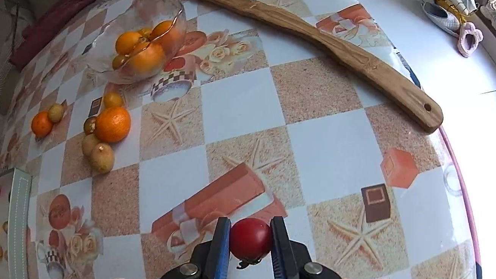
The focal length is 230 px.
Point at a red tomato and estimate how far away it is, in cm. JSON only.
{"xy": [251, 238], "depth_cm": 10.7}
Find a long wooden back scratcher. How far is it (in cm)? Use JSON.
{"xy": [311, 33], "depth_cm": 18.9}
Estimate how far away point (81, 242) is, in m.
0.180
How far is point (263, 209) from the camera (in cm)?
15.9
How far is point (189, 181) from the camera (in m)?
0.177
